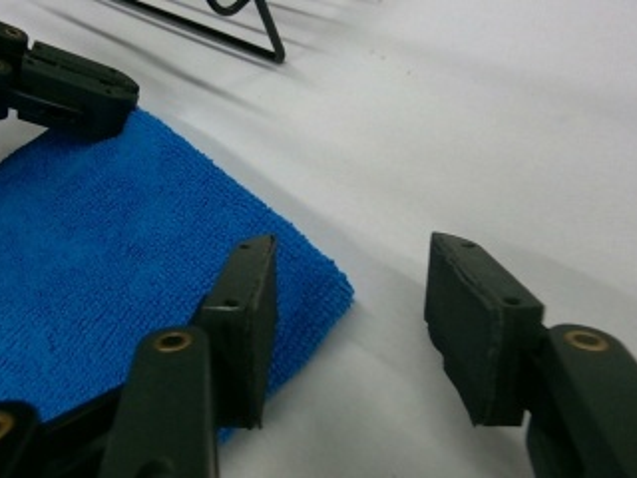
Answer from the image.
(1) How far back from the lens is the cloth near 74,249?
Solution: 156 mm
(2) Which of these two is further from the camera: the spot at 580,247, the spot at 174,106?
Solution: the spot at 174,106
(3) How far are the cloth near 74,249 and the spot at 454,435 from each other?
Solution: 139 mm
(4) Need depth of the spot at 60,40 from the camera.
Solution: 249 mm
